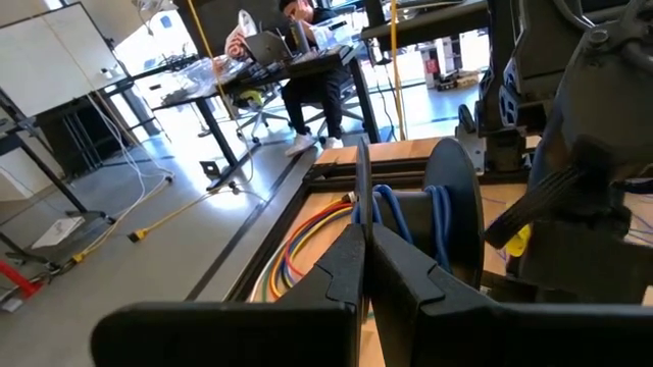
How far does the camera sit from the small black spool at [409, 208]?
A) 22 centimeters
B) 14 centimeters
B) 14 centimeters
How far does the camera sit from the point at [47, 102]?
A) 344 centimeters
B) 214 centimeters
A) 344 centimeters
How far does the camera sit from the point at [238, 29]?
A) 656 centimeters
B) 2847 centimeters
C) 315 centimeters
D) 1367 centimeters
C) 315 centimeters
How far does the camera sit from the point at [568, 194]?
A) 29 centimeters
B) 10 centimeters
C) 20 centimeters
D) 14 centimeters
C) 20 centimeters
